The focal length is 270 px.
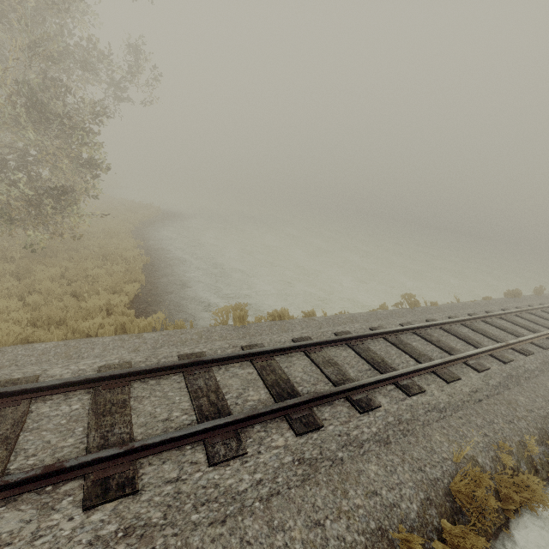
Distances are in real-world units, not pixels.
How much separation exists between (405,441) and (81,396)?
217 inches

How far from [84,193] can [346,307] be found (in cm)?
1169

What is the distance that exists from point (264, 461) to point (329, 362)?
9.48ft

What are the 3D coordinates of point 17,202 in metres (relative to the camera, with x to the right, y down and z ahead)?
(-8.36, -2.36, 8.94)

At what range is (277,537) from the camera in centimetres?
320

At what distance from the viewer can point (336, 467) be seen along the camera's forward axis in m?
4.14

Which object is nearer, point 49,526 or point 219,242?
point 49,526

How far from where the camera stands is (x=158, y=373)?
5.07m

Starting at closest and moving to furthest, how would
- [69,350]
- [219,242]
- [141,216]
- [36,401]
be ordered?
[36,401] → [69,350] → [219,242] → [141,216]

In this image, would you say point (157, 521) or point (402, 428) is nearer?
point (157, 521)

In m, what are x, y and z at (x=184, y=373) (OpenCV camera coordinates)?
(-1.72, 1.88, 5.22)

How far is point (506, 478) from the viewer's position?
4.52 meters

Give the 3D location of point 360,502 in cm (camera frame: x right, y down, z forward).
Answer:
(117, 309, 373)

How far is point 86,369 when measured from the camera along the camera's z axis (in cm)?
498

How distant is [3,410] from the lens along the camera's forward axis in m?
3.92

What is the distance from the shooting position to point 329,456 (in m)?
4.22

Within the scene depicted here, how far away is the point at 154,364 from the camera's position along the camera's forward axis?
541 centimetres

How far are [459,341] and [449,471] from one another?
5296 mm

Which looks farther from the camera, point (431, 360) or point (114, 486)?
point (431, 360)

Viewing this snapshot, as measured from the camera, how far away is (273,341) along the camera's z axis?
6879mm

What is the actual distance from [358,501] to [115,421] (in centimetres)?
362

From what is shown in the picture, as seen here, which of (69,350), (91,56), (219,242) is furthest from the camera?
(219,242)

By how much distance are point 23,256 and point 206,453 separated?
1083cm
